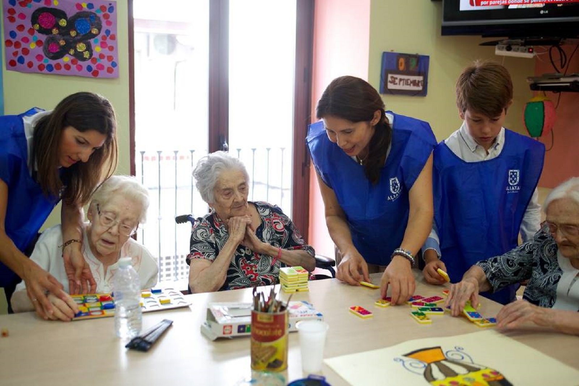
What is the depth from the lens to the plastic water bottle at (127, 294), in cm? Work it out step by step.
Edge pixels: (124, 257), (129, 339)
Physical size parallel to the image plane ≈ 23.3 cm
Size in the image = √((129 − 124)² + (339 − 257)²) = 82 px
Focal length ≈ 540 px
Depth = focal length × physical size ÷ size in the image = 540 × 23.3 ÷ 82 = 153.4 cm
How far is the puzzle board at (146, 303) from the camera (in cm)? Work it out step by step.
Edge pixels: (75, 313), (190, 303)
Physical size parallel to the image plane ≈ 36.4 cm
Size in the image = √((190 − 75)² + (313 − 303)²) = 115 px
Depth = focal length × physical size ÷ size in the image = 540 × 36.4 ÷ 115 = 170.9 cm
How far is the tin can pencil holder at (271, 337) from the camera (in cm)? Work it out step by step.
Edge pixels: (269, 312), (269, 372)
Physical size parallel to the image plane ≈ 13.2 cm
Size in the image = 372 − 312 = 60 px
Depth = focal length × physical size ÷ size in the image = 540 × 13.2 ÷ 60 = 118.8 cm
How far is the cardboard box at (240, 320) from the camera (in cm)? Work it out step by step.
Edge pixels: (200, 327), (322, 314)
Physical size parallel to the image plane ≈ 34.2 cm
Size in the image = √((322 − 200)² + (327 − 314)²) = 123 px
Depth = focal length × physical size ÷ size in the image = 540 × 34.2 ÷ 123 = 150.1 cm
